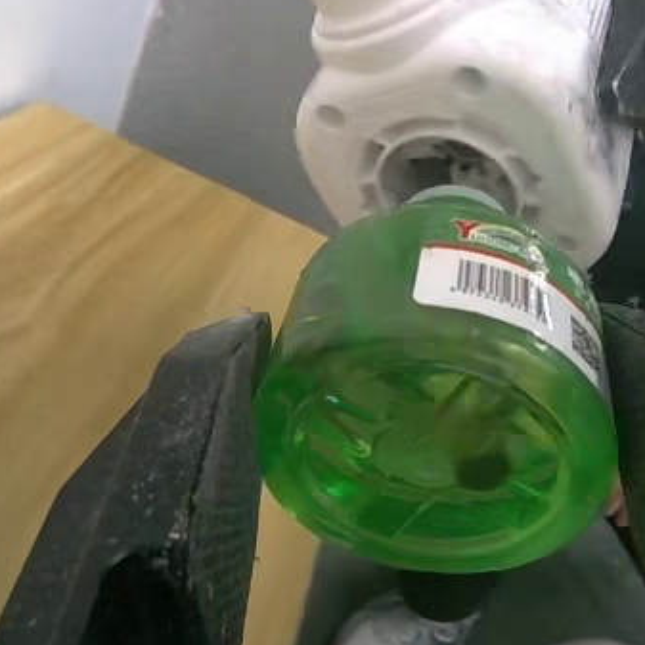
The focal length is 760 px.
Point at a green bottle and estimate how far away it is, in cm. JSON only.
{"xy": [439, 433], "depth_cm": 8.7}
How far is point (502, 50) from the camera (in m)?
0.112
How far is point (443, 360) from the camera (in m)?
0.079
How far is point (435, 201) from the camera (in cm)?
9.9
